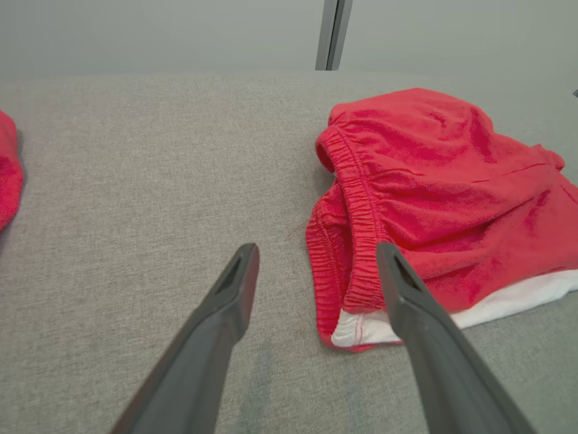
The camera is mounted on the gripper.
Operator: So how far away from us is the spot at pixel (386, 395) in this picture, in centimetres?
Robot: The spot at pixel (386, 395) sits about 15.6 centimetres away.
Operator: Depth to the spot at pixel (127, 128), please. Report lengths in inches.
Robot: I'd estimate 11.0 inches.
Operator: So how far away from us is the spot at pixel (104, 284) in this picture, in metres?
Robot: That's 0.182 metres.
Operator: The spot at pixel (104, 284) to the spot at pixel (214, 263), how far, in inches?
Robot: About 2.4 inches apart.
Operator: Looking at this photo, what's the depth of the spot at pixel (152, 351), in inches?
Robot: Close to 6.4 inches.
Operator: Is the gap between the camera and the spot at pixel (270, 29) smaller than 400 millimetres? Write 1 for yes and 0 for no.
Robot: 0
